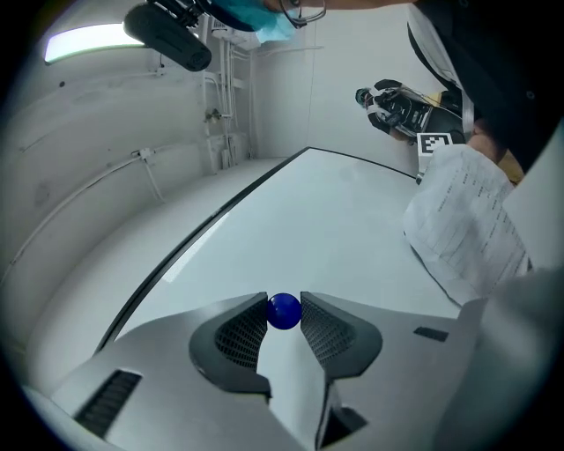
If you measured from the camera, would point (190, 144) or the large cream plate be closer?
I can't tell, because I don't see any large cream plate.
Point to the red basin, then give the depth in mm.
This image doesn't seem to have a red basin in it.
Depth estimate for point (357, 142), please. Measure in mm. A rough figure will do.
1572 mm
For point (307, 319) and point (218, 124), which is farther from the camera?
Point (218, 124)
Please identify which of the round blue magnet and point (310, 206) is nearest the camera.
The round blue magnet
